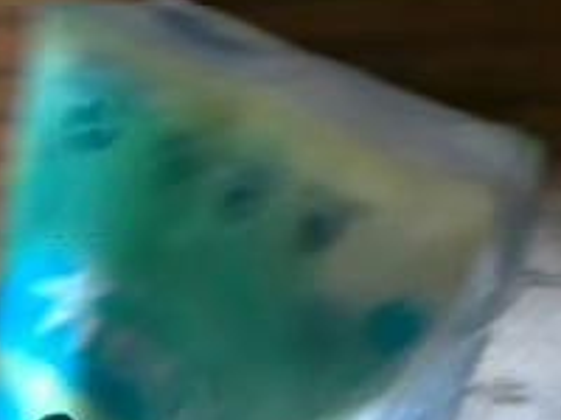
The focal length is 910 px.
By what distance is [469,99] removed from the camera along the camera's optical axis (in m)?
0.102

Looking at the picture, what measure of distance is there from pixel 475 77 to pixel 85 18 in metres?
0.044

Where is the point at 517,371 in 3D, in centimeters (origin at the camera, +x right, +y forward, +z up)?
(2.9, 11.1, -1.9)

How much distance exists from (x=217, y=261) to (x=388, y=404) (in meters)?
0.022

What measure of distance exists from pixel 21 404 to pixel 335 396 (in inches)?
1.47

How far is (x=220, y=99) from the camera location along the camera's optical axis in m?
0.091

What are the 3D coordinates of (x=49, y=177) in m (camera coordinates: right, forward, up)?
(-0.025, 0.098, 0.004)

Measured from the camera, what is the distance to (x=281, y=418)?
0.297 ft

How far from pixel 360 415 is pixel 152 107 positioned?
3.7 cm

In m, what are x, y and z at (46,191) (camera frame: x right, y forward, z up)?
(-0.025, 0.099, 0.002)

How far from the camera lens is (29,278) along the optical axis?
101mm

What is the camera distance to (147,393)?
0.314 ft

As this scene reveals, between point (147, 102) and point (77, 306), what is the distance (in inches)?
0.91

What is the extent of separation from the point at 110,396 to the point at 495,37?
57 millimetres

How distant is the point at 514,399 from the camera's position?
11.3 centimetres

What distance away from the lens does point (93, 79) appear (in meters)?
0.095

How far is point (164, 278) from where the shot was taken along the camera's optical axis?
94 mm

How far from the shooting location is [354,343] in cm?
8.8
